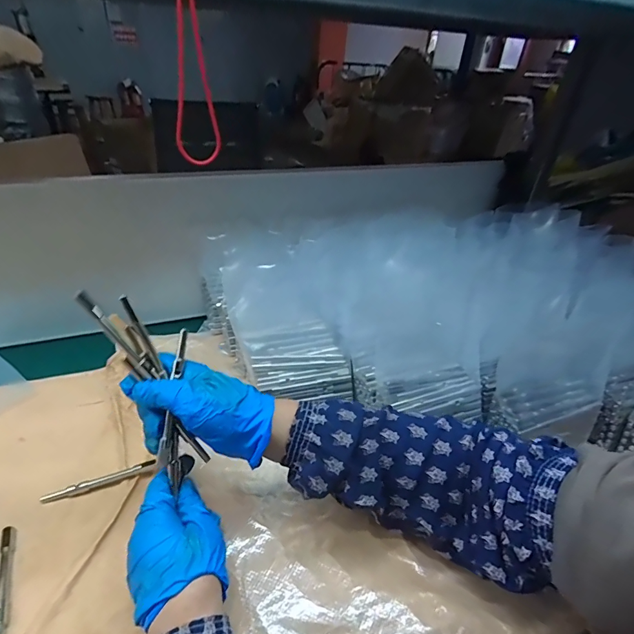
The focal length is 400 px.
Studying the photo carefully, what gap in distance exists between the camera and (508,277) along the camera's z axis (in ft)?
1.804

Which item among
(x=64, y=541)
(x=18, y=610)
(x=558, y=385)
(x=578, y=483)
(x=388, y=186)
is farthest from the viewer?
(x=388, y=186)

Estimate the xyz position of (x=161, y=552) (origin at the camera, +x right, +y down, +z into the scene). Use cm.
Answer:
(-11.1, 16.9, 26.7)

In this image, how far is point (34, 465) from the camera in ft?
1.342

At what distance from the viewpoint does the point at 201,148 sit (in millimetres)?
1924

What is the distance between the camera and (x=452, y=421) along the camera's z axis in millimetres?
345

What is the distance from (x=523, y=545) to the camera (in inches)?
10.60

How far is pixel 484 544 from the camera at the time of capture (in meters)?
0.289

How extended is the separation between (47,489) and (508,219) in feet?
2.521

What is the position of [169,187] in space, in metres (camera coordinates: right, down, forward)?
(-0.193, -0.164, 0.545)

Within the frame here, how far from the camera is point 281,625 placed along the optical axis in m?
0.292

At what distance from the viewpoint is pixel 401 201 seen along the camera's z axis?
0.670 metres

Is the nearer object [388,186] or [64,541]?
[64,541]

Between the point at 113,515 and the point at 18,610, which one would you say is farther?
the point at 113,515

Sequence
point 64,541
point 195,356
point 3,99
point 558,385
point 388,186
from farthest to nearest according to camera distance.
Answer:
point 3,99
point 388,186
point 195,356
point 558,385
point 64,541

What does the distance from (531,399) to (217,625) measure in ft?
1.230

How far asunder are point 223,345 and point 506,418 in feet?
1.300

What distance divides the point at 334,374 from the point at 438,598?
9.73 inches

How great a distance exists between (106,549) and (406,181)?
63.6 centimetres

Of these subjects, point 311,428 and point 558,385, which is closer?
point 311,428

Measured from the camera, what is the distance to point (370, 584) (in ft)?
1.052

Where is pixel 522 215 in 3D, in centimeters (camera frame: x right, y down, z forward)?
(36.6, -17.5, 75.0)

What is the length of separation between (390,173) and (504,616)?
588mm
